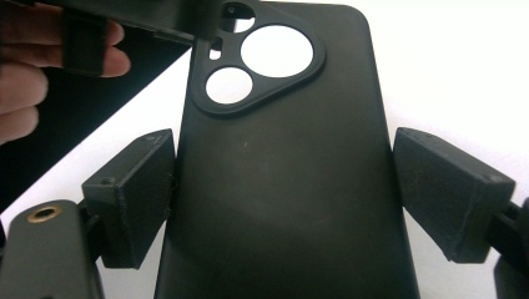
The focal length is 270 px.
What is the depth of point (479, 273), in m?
0.127
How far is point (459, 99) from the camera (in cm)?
19.4
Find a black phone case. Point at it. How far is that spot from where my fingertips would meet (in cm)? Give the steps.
Where the fingertips would meet: pixel (285, 165), depth ≈ 11.2 cm
Black phone case: pixel (287, 228), depth ≈ 8.1 cm
Forward = object depth - fingertip depth = 8.1 - 11.2 = -3.1 cm
Right of the fingertips ≈ -0.2 cm
Down from the fingertips ≈ 1.7 cm
Total distance = sqrt(forward^2 + right^2 + down^2) = sqrt((-3.1)^2 + (-0.2)^2 + 1.7^2) = 3.5 cm
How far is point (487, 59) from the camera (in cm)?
20.7
